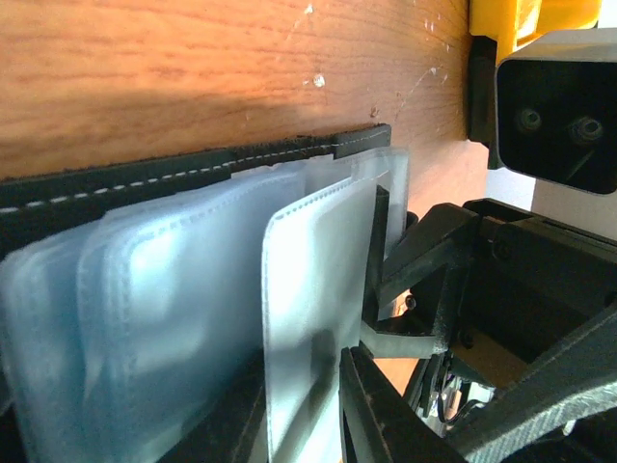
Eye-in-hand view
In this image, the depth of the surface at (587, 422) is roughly 10.9 centimeters.
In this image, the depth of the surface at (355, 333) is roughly 12.5 centimeters.
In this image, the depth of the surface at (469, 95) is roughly 32.9 centimeters.
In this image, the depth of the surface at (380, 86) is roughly 14.9 centimeters.
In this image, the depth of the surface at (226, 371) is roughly 7.5 centimeters.
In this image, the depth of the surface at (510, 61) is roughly 11.7 centimeters.
